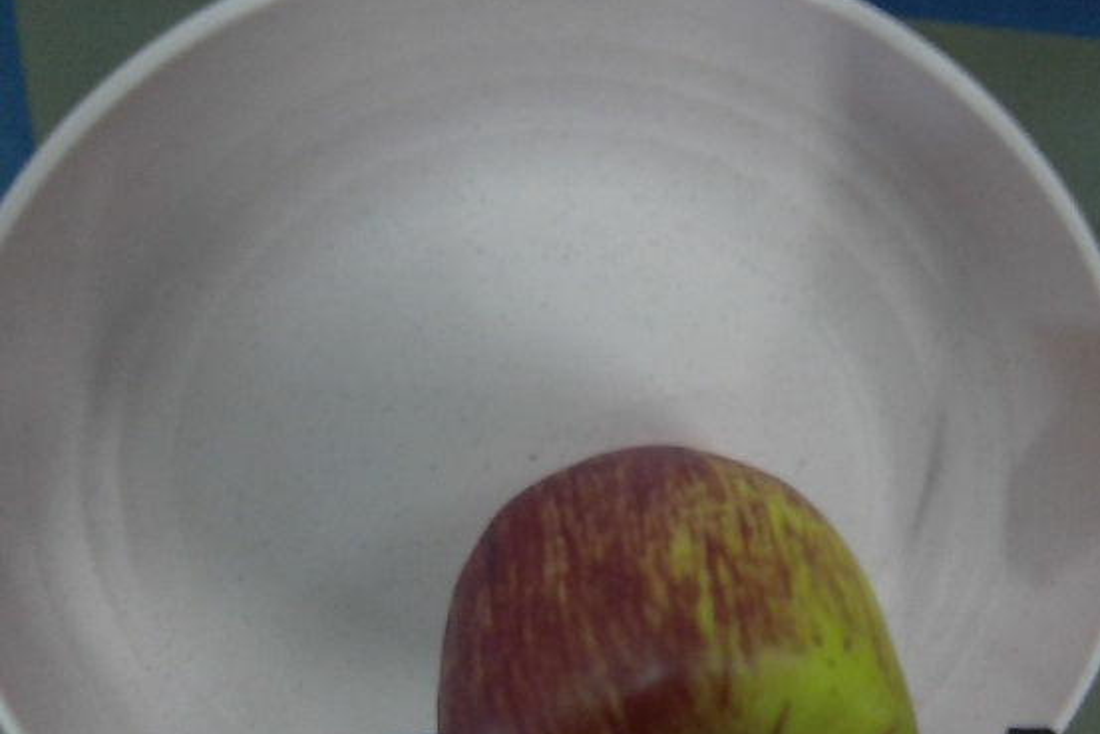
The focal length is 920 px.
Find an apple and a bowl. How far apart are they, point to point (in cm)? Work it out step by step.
Apple: pixel (679, 719), depth ≈ 11.1 cm
Bowl: pixel (426, 227), depth ≈ 14.7 cm
Gap across the image ≈ 7.7 cm
Depth gap = 14.7 − 11.1 = 3.6 cm
Distance = √(gap across the image² + depth gap²) = √(7.7² + 3.6²) = 8.5 cm
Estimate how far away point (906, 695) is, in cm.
12.4
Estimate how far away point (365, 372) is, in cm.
15.6
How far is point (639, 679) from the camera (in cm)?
11.2
